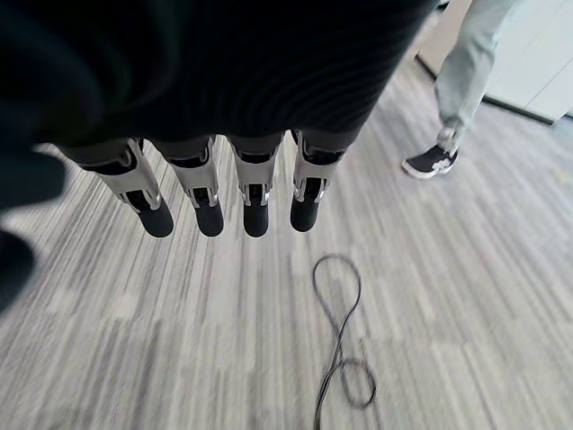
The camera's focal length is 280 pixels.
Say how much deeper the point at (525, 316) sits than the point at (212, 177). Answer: ~638 mm
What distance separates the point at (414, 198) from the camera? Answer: ~978 mm
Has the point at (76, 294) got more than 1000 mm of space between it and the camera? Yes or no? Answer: no
